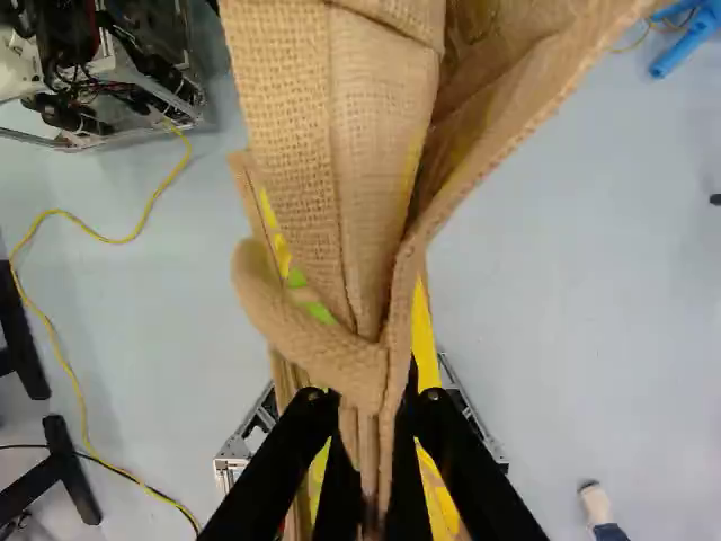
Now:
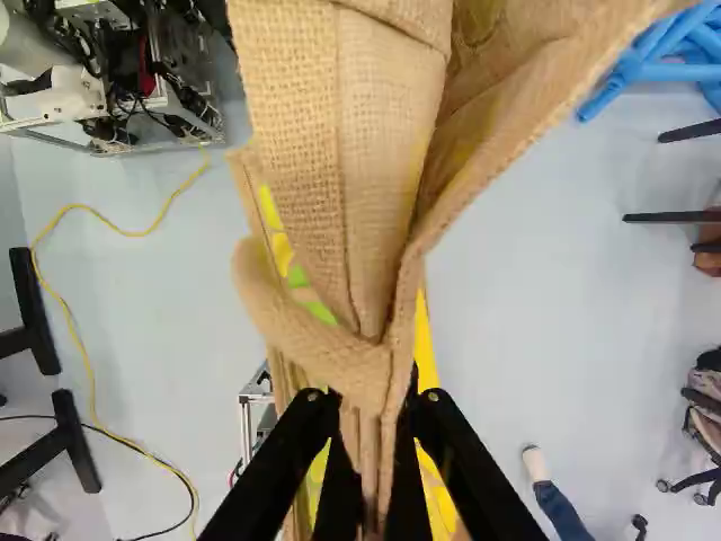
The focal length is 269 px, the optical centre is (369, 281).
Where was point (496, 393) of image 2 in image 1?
[548, 422]
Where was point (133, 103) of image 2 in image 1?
[74, 69]
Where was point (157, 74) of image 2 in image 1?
[101, 29]
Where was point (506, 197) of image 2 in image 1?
[561, 178]
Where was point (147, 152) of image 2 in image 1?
[122, 144]
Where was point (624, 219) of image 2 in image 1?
[712, 201]
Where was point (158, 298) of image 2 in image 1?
[146, 313]
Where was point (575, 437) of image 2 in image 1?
[644, 472]
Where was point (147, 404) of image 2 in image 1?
[141, 431]
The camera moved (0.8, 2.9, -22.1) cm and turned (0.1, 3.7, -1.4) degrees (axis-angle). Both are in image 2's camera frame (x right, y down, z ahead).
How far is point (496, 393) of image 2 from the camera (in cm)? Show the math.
In image 1: (548, 422)
Lens distortion: small
Corrected for the turn = (548, 422) rotated by (-0.1, -3.7, 1.4) degrees = (521, 421)
Parallax in y = 421 - 393 = 28 px
Pixels from centre = 421 - 281 = 140 px
Depth = (focal length * move down - pixels from centre * move ahead) / parallax = (269 * 2.9 - 140 * (-22.1)) / 28 = (780.1 - (-3094)) / 28 = 3874.1 / 28 = 138.4 cm
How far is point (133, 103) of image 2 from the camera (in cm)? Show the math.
In image 1: (74, 69)
Lens distortion: too large to triangulate
Estimated depth ≈ 69.4 cm
